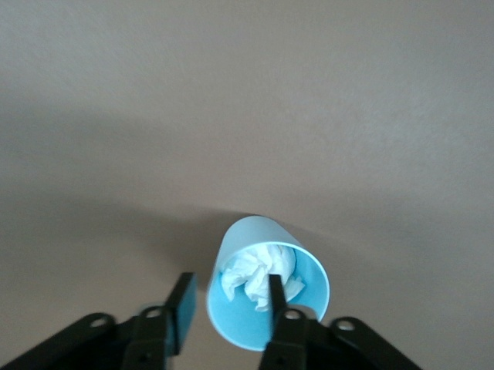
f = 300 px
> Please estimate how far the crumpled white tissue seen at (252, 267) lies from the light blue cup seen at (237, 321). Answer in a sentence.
It comes to 3.7 centimetres.
